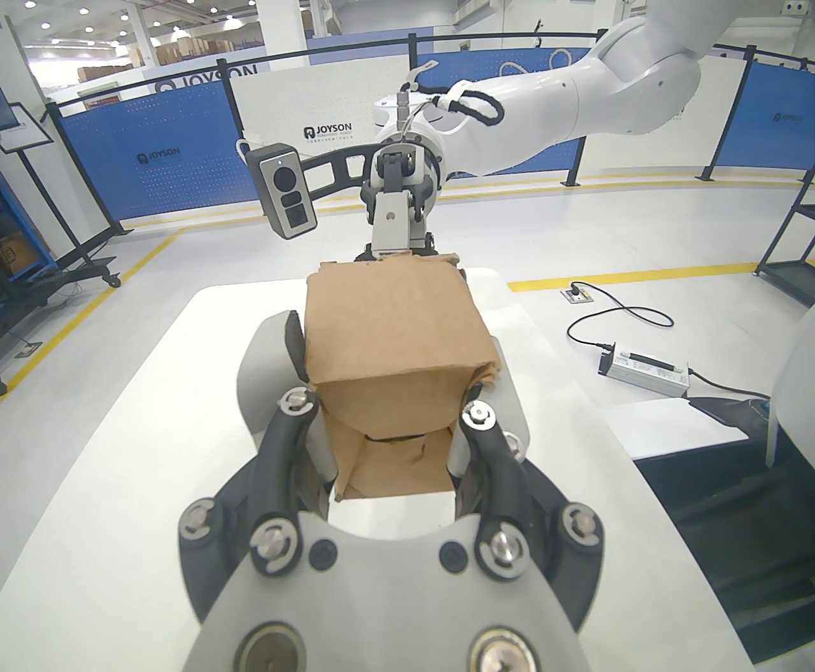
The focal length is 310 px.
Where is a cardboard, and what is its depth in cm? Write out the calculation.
Position in the image: (397, 336)
Edges: (313, 385), (498, 363)
Size in the image = sqrt((498 - 313)^2 + (385 - 363)^2) = 186 px
True size ≈ 6.4 cm
Distance = focal length * true size / size in the image = 310 * 6.4 / 186 = 10.7 cm
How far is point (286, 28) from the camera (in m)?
2.905
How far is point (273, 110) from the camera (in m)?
2.328
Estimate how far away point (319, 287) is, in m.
0.131
